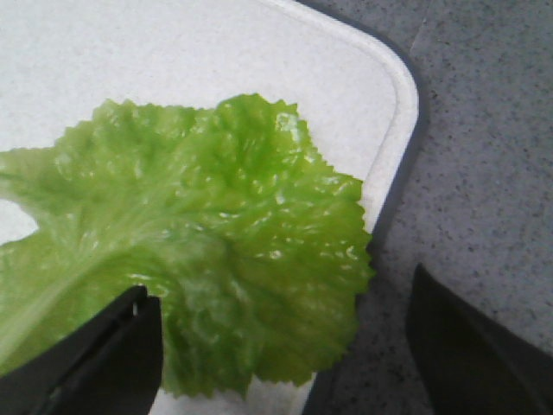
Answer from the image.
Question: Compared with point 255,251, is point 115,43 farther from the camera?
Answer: yes

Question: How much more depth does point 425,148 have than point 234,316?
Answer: 69 millimetres

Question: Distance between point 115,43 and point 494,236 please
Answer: 184 millimetres

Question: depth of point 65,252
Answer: 133 millimetres

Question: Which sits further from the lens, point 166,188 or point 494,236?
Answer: point 494,236

